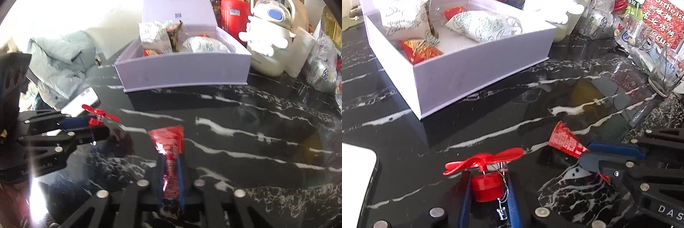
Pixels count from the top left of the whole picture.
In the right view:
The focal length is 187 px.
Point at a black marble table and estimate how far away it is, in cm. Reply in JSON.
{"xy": [526, 120], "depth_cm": 19.3}
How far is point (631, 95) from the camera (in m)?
0.268
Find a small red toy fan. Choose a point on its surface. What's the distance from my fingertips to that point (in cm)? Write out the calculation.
Where the fingertips would meet: pixel (489, 175), depth ≈ 13.1 cm
Small red toy fan: pixel (486, 186), depth ≈ 10.7 cm
Ahead = object depth - fingertip depth = 10.7 - 13.1 = -2.4 cm
Right of the fingertips ≈ -0.2 cm
Down from the fingertips ≈ 0.1 cm
Total distance = √(ahead² + right² + down²) = √((-2.4)² + (-0.2)² + 0.1²) = 2.4 cm
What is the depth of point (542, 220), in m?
0.071
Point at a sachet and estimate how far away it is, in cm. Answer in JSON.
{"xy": [565, 140], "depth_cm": 16.1}
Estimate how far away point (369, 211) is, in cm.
11.3
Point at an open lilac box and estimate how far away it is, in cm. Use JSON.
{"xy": [483, 69], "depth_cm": 19.4}
